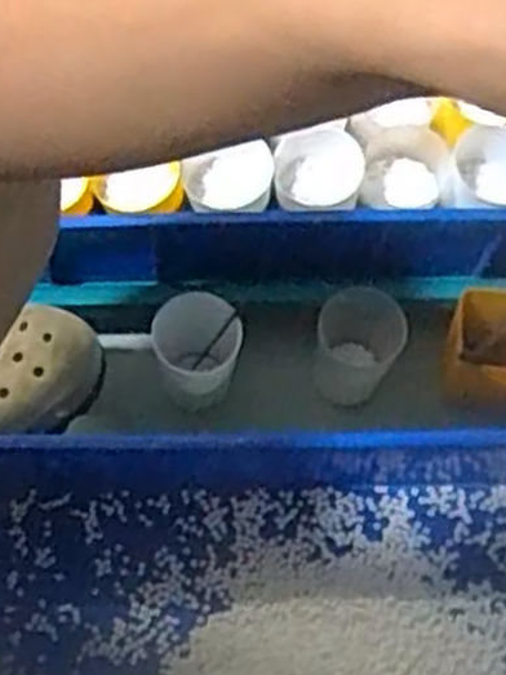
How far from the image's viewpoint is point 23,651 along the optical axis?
0.685 metres

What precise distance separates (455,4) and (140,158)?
11.6 centimetres

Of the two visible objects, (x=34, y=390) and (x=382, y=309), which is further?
(x=382, y=309)

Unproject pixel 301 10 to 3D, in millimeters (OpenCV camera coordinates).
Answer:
(11, -77, 244)

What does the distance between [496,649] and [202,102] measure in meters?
0.530

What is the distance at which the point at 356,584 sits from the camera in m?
0.710

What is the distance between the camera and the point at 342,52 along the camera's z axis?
24.2cm

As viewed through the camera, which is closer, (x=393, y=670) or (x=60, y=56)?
(x=60, y=56)

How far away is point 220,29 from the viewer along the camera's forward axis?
0.256m

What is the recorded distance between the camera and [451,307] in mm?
785

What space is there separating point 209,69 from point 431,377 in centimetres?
57.6

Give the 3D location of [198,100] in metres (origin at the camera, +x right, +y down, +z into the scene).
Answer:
(-0.015, -0.064, 0.276)

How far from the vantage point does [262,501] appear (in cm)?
72.7

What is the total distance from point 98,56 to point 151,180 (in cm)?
41.2

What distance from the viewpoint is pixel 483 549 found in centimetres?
72.4

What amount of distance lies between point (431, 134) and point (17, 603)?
0.432 m

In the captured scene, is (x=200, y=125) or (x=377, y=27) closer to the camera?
(x=377, y=27)

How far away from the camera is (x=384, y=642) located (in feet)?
2.259

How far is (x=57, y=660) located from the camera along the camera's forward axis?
68.6 centimetres

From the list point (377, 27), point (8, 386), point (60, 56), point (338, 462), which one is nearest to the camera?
point (377, 27)

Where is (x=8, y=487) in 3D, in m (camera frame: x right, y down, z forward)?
(-0.171, 0.104, 0.711)

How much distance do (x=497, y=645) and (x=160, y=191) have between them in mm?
378

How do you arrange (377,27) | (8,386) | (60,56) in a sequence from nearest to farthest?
(377,27), (60,56), (8,386)
